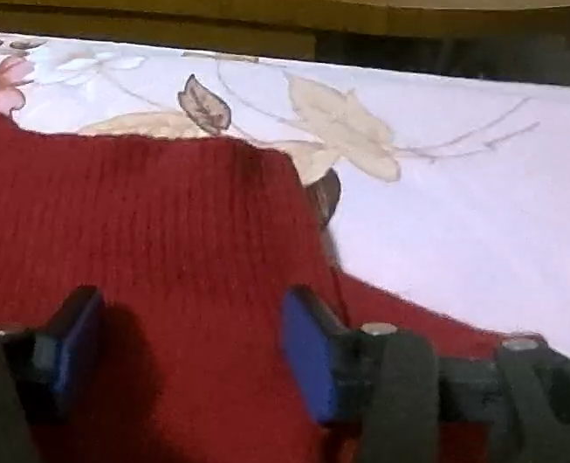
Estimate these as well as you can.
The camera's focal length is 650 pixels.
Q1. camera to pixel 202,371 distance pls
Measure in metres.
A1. 0.138 m.

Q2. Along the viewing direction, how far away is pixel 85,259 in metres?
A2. 0.158 m.

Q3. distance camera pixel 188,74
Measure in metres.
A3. 0.256 m.

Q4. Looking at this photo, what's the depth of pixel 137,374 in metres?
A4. 0.135 m.

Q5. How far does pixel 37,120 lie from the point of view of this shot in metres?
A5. 0.230 m.

